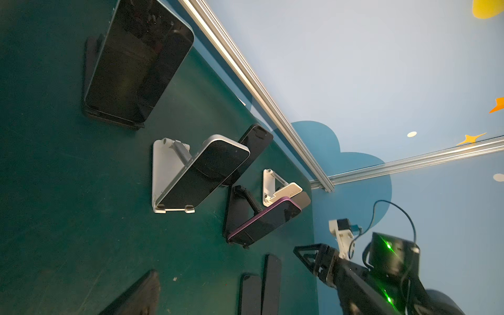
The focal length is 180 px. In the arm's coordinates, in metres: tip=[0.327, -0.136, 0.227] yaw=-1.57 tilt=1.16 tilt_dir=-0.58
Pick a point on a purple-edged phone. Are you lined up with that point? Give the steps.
Purple-edged phone: at (267, 221)
Going straight down, the gripper lands at: (110, 265)
Gap right in the image ≈ 0.207 m
Gap up in the image ≈ 0.065 m
Image right, in the arm's axes = (cos(yaw), sin(yaw)) = (cos(-1.57), sin(-1.57)) = (0.001, -1.000)
Image up, in the arm's axes = (-sin(yaw), cos(yaw)) = (1.000, 0.001)
Move = gap right * image right + gap up * image up = 0.207 * (0.001, -1.000) + 0.065 * (1.000, 0.001) = (0.065, -0.207) m
Goal = tip + move = (0.327, -0.136) + (0.065, -0.207) = (0.392, -0.343) m
Length of the move = sqrt(0.065^2 + (-0.207)^2) = 0.217 m
Lined up (within 0.02 m)? 0.217 >= 0.02, so no
